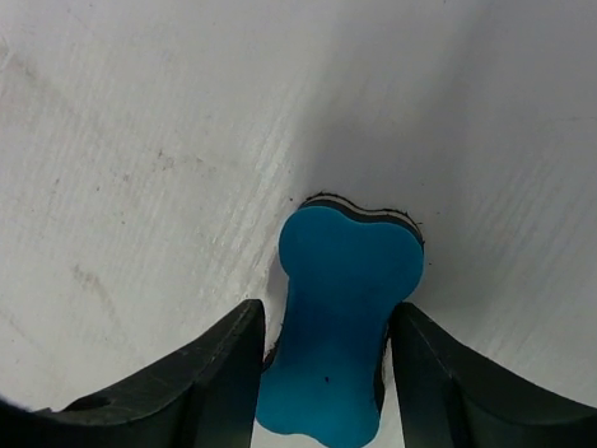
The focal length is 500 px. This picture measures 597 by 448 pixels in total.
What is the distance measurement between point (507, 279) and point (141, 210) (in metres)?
0.11

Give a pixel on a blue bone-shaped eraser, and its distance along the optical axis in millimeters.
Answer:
(337, 321), 133 millimeters

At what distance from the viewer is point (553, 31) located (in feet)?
0.40

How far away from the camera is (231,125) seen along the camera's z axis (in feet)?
0.48

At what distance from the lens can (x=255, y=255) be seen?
156mm

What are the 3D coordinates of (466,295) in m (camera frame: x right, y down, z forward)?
(0.050, 0.021, 0.145)

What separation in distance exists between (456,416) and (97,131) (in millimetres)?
131

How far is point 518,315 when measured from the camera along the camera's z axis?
5.63 inches

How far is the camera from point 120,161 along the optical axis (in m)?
0.16

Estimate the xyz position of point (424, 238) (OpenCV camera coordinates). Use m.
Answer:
(0.036, 0.004, 0.143)

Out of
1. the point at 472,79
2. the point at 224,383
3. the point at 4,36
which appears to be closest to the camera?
the point at 224,383

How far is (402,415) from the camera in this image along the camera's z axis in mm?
127

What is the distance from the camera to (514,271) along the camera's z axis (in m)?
0.14

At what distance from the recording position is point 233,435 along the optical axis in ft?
0.35

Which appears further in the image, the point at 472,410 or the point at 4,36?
the point at 4,36

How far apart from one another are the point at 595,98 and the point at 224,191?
0.342 ft

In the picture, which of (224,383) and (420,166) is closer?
(224,383)
